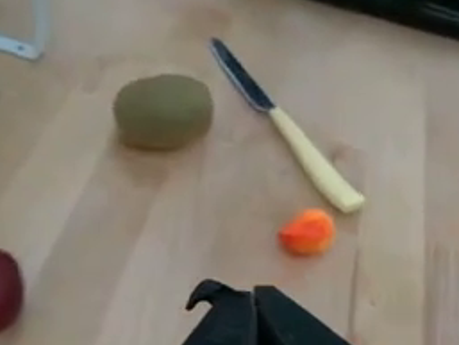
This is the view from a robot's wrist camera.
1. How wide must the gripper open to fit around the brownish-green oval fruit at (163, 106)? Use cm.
6.8 cm
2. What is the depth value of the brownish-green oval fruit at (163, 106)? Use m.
0.403 m
